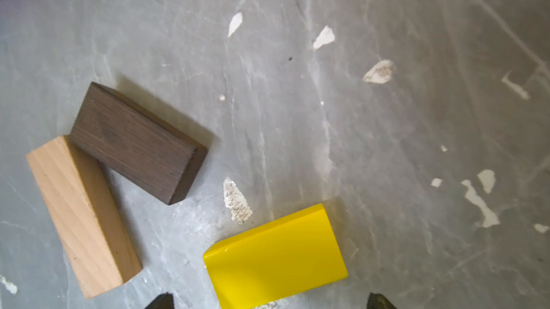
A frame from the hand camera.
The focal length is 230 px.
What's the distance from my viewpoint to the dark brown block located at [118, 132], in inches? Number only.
4.2
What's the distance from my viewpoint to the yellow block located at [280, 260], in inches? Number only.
4.0
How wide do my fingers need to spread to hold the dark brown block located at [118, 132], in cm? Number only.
3.0
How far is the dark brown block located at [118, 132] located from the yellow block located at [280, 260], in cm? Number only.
9.1
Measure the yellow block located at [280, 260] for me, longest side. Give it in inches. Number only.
2.3
